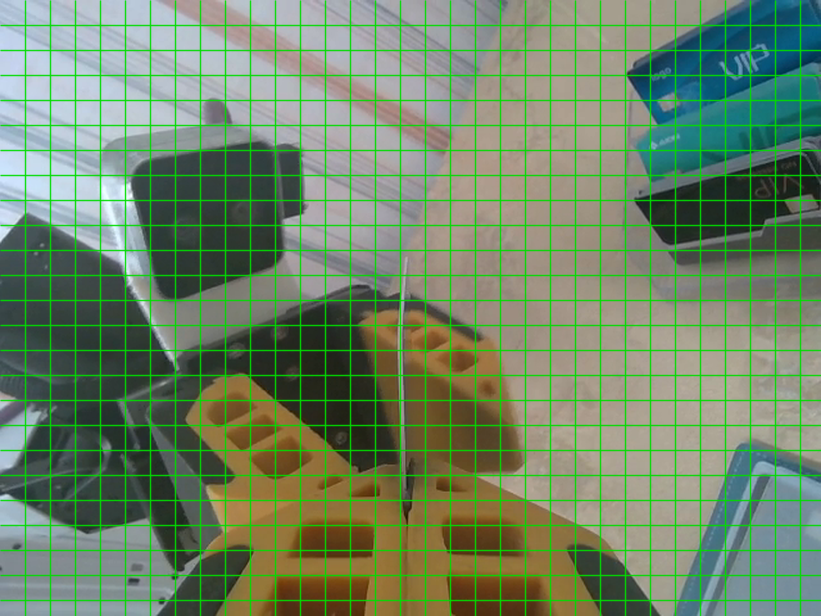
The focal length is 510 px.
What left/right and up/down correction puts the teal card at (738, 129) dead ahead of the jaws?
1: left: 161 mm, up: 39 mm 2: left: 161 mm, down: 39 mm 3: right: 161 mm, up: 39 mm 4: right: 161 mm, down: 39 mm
3: right: 161 mm, up: 39 mm
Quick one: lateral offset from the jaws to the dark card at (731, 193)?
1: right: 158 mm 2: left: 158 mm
1: right: 158 mm
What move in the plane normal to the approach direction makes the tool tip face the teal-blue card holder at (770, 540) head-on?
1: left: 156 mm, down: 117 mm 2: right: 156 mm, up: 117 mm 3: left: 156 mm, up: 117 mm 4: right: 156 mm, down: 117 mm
4: right: 156 mm, down: 117 mm
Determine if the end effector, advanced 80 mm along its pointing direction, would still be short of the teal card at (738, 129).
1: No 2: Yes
2: Yes
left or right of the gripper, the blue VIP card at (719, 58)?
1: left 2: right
2: right
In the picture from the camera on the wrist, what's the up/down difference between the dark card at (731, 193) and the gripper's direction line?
Up: 10 mm.
